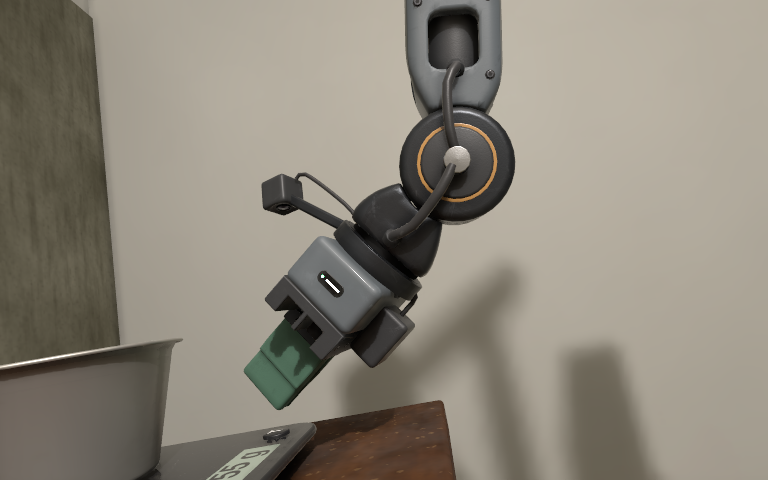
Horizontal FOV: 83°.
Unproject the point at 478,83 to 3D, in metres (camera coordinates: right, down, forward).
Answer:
(0.056, -0.093, 0.261)

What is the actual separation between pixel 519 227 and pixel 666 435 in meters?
0.594

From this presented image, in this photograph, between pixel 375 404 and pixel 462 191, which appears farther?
pixel 375 404

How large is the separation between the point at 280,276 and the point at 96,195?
573mm

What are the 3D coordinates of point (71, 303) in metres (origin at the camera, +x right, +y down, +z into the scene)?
(-0.761, 0.155, 1.065)

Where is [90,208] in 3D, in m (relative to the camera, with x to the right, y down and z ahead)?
(-0.801, -0.086, 1.192)

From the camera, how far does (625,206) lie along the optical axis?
1.116 meters

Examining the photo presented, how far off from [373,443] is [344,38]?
1.213m

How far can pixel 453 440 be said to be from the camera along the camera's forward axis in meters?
1.077

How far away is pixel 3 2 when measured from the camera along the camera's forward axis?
1.044m

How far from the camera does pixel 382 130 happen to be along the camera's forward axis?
1.214 m

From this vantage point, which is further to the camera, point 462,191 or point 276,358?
point 276,358

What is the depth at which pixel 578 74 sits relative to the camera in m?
1.179

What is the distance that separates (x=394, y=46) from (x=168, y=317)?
38.85 inches

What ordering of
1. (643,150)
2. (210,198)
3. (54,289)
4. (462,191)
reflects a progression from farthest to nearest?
(210,198) → (643,150) → (54,289) → (462,191)

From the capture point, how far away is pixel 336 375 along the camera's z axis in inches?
44.46

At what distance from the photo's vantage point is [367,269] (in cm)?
26.4

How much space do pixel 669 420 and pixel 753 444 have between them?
0.605 feet

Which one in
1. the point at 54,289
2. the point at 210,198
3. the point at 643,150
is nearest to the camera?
the point at 54,289

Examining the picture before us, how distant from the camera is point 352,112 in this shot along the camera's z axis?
4.039ft

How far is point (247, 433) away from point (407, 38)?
0.295 m

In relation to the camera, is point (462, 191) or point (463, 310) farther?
point (463, 310)

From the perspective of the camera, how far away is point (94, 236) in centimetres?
118.6
